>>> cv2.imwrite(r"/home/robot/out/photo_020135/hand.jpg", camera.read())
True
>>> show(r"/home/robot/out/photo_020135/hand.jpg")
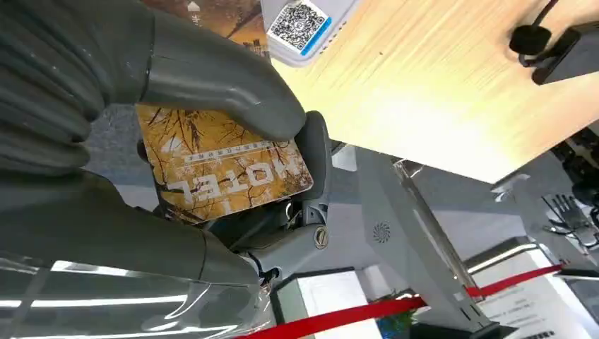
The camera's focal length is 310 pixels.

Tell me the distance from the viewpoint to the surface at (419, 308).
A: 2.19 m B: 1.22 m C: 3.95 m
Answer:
B
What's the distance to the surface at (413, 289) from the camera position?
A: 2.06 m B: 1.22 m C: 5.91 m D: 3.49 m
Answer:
B
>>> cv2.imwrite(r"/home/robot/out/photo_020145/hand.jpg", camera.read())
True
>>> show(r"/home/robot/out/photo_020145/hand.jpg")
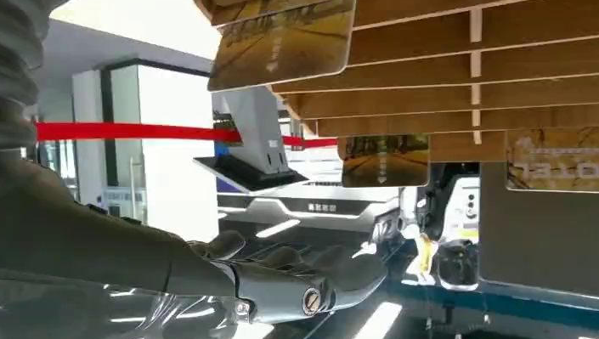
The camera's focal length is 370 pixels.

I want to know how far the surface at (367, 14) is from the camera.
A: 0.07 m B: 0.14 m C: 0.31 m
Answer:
B
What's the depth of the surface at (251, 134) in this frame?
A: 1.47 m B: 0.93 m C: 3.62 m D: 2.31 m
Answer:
A
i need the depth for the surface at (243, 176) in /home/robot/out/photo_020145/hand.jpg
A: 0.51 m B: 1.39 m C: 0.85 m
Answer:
B
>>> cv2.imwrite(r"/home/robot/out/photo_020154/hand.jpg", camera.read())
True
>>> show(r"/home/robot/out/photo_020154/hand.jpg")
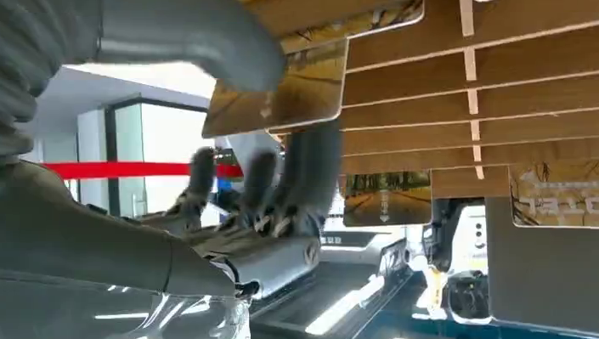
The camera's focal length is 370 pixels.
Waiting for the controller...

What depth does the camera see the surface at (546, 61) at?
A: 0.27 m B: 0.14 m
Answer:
B
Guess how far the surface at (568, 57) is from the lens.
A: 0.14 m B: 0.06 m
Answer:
A
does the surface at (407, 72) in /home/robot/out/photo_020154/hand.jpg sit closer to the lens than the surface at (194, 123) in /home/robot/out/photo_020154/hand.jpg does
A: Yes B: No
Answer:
A
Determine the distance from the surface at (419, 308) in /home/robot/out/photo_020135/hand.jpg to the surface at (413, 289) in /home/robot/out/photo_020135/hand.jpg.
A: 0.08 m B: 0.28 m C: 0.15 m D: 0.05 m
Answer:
A
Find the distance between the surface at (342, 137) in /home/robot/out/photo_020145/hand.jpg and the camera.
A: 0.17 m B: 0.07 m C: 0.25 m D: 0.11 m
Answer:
C
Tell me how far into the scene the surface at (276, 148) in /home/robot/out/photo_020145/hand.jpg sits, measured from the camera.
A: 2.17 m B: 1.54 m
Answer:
B
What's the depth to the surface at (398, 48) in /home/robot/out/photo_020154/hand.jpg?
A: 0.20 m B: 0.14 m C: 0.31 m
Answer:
B
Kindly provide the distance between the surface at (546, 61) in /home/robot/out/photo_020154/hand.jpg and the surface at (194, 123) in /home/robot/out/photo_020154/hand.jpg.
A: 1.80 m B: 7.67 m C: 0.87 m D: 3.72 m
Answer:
D
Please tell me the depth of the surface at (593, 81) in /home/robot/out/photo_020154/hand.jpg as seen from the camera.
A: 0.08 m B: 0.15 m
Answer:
B
